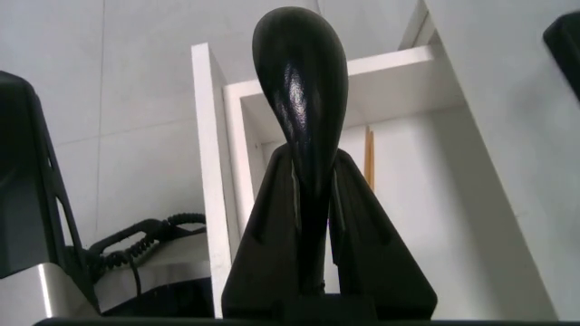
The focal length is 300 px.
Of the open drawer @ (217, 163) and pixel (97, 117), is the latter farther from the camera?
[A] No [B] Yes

B

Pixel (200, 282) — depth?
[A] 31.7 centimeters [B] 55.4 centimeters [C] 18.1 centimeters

B

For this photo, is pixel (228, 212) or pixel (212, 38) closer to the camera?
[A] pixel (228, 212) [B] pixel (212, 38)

A

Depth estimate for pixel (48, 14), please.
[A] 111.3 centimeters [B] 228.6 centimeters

A

